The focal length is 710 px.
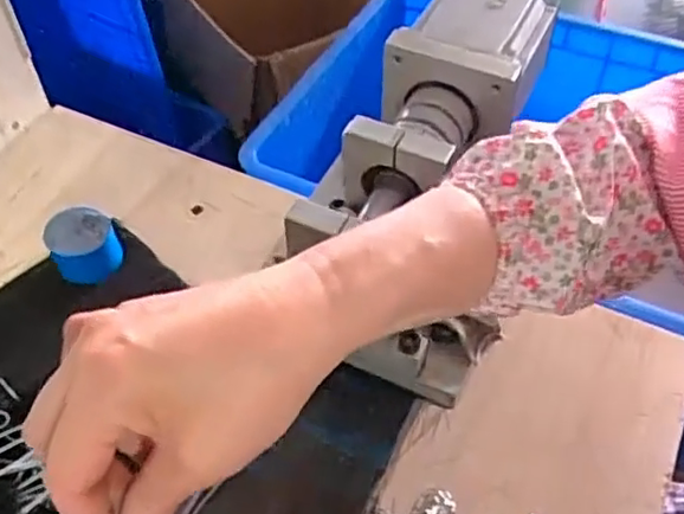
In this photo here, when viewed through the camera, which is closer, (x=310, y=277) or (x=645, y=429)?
(x=310, y=277)

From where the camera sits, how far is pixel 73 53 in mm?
1258

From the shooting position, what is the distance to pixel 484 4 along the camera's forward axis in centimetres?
45.4

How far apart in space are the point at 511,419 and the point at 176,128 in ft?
3.545

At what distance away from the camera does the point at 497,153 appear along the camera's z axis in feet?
1.009

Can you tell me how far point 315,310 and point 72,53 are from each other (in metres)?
1.175

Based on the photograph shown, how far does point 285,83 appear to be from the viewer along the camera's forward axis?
46.92 inches

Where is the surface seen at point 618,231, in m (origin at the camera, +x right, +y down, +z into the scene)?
(0.118, -0.011, 0.304)

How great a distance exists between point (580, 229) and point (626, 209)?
0.035 m

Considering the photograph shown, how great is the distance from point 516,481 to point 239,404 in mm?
273

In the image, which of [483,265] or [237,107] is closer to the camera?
[483,265]

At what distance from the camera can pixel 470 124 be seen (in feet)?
1.414

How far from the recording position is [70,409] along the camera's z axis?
0.233 metres

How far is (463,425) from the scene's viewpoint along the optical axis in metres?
0.475

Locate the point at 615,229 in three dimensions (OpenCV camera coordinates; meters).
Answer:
(0.116, -0.012, 0.303)

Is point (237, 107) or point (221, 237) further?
point (237, 107)

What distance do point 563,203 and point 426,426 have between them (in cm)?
23.5

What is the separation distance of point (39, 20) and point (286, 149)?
66.0 centimetres

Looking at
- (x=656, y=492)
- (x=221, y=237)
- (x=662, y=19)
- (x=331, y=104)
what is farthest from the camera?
(x=662, y=19)

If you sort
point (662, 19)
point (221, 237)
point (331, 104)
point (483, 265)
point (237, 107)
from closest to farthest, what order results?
point (483, 265), point (221, 237), point (331, 104), point (662, 19), point (237, 107)

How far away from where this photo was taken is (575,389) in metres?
0.493

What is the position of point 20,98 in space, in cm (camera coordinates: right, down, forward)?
(-29.3, -14.4, 64.8)

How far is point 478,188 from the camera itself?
0.291m
